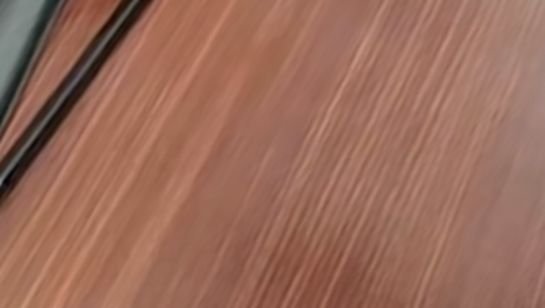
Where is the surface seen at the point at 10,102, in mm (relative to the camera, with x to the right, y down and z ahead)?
(-87, -17, 390)

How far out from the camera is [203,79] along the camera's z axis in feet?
1.292

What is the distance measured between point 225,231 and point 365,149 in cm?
5.4

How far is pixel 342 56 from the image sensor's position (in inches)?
15.48

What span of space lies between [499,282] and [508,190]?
3.2 cm

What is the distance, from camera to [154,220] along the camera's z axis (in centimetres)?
37.6

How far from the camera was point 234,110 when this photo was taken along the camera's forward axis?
0.389 meters

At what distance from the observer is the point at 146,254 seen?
1.220 feet

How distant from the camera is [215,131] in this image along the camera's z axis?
1.269 ft

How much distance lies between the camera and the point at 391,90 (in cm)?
38.7

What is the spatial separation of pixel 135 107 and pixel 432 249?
0.366 feet

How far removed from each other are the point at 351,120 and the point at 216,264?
0.218ft

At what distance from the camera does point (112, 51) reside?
399 mm

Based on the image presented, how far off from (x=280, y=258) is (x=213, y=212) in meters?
0.027

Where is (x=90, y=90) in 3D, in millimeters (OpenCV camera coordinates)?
(-61, -21, 395)

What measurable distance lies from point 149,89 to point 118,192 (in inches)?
1.48

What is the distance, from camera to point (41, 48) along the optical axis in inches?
15.57

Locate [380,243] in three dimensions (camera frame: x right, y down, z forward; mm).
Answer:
(35, 29, 367)
